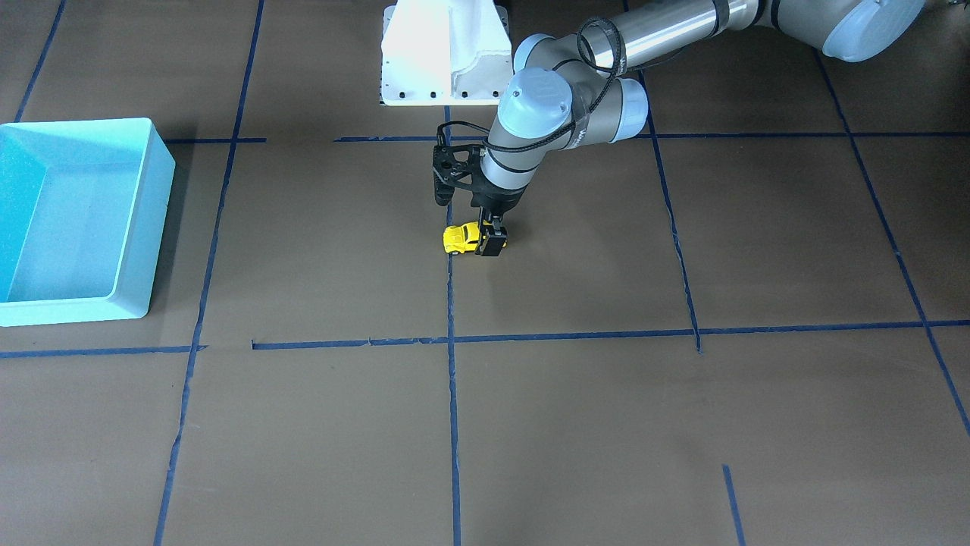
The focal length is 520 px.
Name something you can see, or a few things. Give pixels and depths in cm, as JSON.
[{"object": "turquoise plastic bin", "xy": [86, 205], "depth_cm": 89.6}]
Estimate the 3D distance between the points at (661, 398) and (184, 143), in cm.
94.8
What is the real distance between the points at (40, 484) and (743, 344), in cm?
105.7
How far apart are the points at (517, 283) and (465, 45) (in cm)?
47.7
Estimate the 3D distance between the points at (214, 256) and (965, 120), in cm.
148.2
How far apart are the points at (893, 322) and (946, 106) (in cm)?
54.2
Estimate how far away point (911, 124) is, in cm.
106.7
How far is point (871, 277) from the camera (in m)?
0.91
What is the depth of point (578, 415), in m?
0.79
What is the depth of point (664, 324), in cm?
85.7
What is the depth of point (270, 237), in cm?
89.1
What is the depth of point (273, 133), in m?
0.98
